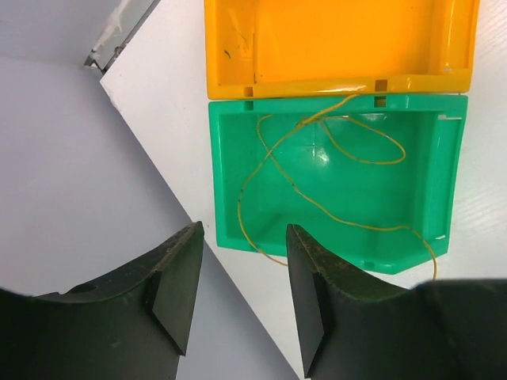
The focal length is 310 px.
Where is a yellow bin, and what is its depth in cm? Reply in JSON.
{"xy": [272, 47], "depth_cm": 28.2}
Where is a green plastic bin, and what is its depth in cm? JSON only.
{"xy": [410, 191], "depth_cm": 26.7}
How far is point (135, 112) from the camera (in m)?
0.364
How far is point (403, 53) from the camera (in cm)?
24.5
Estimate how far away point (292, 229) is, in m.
0.130
